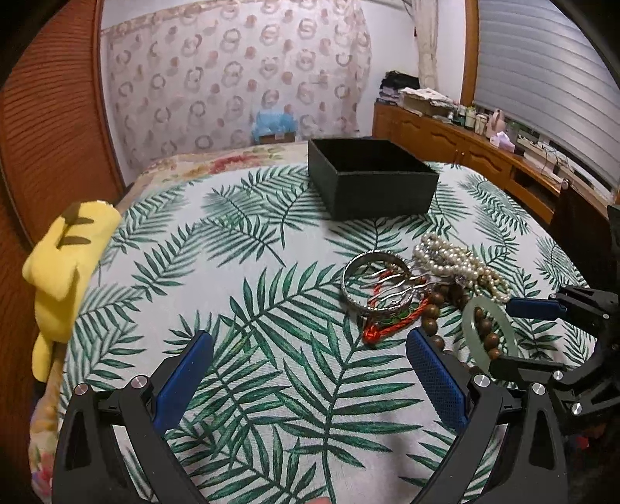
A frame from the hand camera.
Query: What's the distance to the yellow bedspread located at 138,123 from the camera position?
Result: Not in frame
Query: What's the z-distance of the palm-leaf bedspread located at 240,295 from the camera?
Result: 7.2 inches
